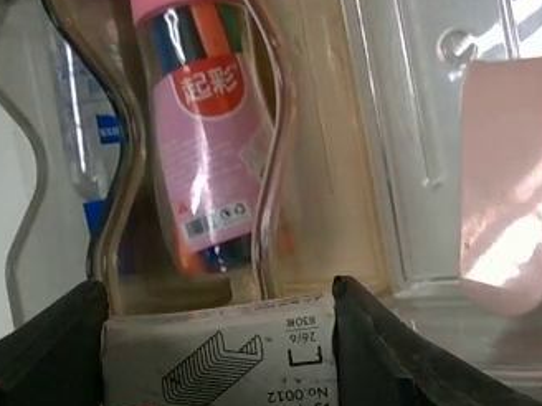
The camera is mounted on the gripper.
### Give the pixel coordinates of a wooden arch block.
The camera can't see the wooden arch block from here.

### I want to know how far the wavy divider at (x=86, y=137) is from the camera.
approximately 28.6 centimeters

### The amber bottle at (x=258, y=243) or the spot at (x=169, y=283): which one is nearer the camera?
No amber bottle in view, so I can't say.

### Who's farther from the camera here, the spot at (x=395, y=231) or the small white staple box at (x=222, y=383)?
the spot at (x=395, y=231)

